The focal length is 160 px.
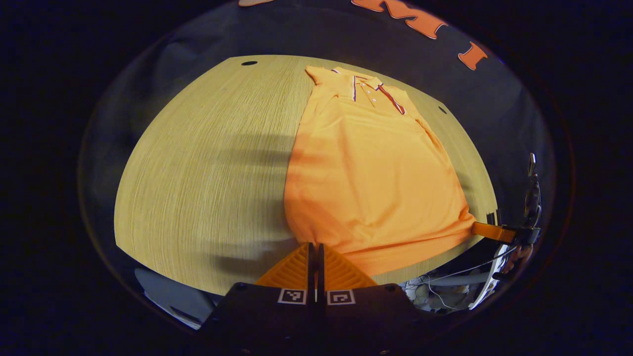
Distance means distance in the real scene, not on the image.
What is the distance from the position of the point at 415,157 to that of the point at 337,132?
16.7cm

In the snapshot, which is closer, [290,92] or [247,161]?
[247,161]

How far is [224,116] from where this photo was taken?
8.74 inches

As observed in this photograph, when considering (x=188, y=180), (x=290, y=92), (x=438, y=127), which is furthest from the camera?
(x=438, y=127)

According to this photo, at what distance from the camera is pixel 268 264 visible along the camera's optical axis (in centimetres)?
14.7

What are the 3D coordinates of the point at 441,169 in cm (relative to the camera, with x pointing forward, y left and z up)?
(27.2, -28.2, 3.0)

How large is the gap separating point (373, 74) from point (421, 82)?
0.946ft

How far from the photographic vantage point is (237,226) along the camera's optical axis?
0.16 m

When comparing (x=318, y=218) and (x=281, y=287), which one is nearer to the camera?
(x=281, y=287)

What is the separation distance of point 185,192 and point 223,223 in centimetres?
7.7

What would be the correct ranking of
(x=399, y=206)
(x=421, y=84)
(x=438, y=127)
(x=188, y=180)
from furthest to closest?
(x=421, y=84)
(x=438, y=127)
(x=399, y=206)
(x=188, y=180)

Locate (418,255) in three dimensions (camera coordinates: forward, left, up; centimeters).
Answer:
(18.0, -15.7, -12.8)

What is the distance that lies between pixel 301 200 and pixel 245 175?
0.08 meters

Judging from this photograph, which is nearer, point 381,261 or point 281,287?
point 281,287

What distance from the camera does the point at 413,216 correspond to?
207mm

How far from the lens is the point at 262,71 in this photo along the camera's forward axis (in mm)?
316

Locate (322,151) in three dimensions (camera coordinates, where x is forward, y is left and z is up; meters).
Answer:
(0.224, -0.009, 0.050)

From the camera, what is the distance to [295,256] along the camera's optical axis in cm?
12.1

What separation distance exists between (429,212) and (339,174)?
17.7cm

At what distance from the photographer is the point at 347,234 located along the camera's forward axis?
0.571 ft

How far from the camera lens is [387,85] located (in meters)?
0.43

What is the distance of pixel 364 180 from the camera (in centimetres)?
21.6

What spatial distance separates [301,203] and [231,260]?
11.5 centimetres
